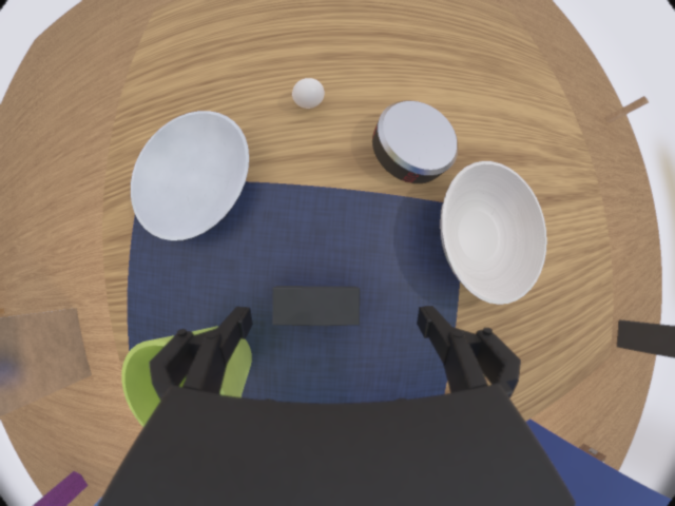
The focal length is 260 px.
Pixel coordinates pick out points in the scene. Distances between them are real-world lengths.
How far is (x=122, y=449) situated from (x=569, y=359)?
2108 mm

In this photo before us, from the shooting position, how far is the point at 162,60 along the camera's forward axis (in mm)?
236

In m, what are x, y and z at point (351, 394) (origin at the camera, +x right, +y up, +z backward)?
(0.014, -0.141, -0.230)

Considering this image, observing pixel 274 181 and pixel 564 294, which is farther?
pixel 564 294

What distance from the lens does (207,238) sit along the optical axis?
8.99 inches

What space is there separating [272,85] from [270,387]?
12.70 inches

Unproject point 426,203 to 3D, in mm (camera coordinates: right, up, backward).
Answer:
(91, 50, -249)

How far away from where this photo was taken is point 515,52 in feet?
0.959

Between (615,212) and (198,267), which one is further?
(615,212)

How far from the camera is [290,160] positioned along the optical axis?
0.241 m

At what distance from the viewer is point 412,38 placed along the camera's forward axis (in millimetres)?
269

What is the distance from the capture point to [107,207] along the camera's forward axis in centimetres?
21.9

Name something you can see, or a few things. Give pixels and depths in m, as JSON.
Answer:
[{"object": "bowl", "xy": [493, 232], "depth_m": 0.251}, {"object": "ball", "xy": [308, 93], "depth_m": 0.217}, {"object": "can", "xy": [415, 142], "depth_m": 0.217}]

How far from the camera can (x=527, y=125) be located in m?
0.276

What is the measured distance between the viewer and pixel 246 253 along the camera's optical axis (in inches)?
9.09

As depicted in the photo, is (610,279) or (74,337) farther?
(74,337)

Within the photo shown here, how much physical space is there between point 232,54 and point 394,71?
209 mm

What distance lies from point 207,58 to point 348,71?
189 millimetres
